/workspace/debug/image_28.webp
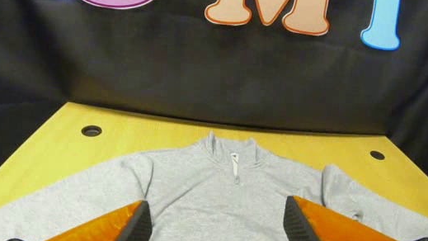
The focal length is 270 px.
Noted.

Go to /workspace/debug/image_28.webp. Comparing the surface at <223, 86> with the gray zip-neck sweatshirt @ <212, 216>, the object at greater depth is the surface at <223, 86>.
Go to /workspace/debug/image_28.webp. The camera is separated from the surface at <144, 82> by 67.6 centimeters.
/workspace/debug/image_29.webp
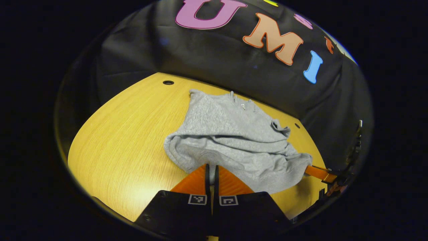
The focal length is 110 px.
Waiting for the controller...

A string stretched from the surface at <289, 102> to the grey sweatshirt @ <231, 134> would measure 60.0 centimeters.
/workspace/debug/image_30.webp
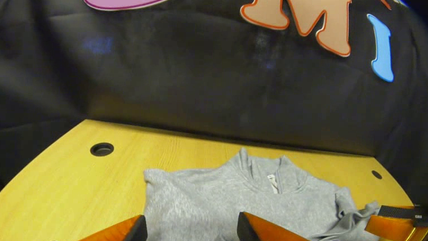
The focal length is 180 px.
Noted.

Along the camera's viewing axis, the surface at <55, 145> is 28.7 centimeters out.
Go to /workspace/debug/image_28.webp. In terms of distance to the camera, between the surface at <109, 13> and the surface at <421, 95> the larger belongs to the surface at <421, 95>.
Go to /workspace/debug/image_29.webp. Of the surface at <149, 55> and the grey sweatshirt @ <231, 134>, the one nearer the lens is the grey sweatshirt @ <231, 134>.
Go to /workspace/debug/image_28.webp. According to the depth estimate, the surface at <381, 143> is 77.2 centimeters from the camera.
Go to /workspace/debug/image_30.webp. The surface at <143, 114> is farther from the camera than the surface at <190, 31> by 8.3 centimeters.
